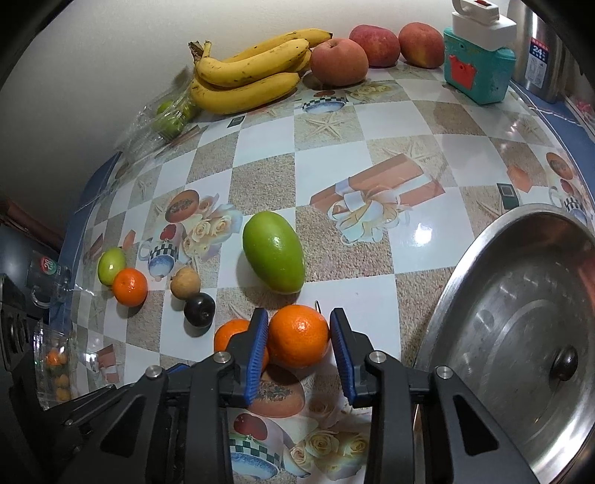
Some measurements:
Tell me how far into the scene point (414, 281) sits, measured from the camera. about 5 in
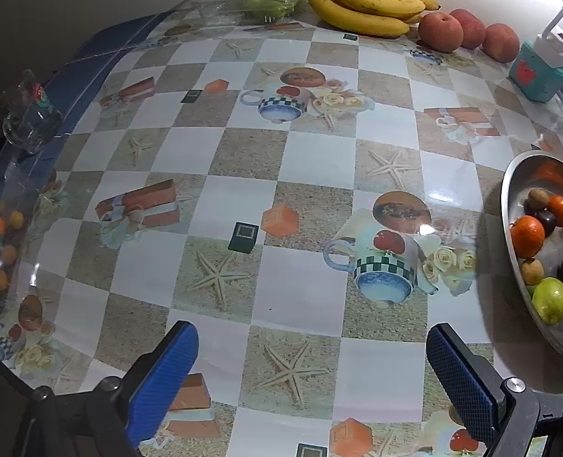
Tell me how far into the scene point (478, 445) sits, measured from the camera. about 5 in
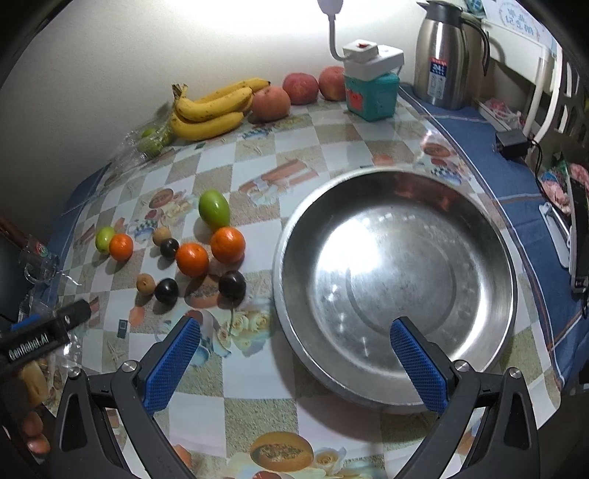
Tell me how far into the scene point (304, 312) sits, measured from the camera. about 7 in
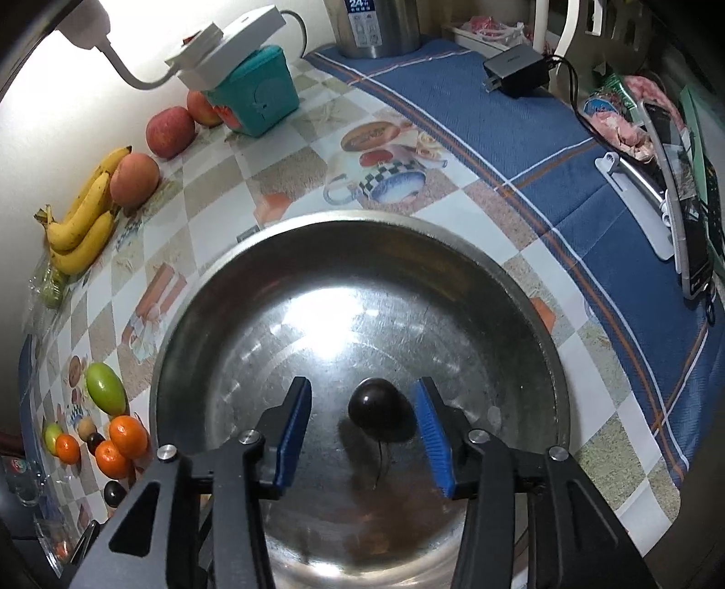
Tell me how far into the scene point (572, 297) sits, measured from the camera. about 6 in
